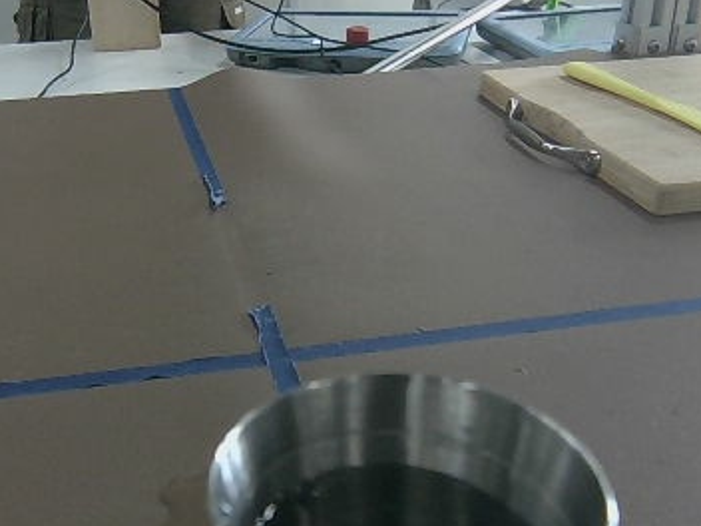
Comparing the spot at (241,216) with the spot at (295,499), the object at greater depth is the spot at (241,216).
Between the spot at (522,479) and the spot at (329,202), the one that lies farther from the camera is the spot at (329,202).
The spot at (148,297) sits 0.402m from the camera.
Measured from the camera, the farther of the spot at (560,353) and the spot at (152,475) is the spot at (560,353).
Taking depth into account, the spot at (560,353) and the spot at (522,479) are 0.241m apart.
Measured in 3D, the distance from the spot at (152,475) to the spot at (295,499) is 0.172m.
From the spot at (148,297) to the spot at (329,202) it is 0.134m.
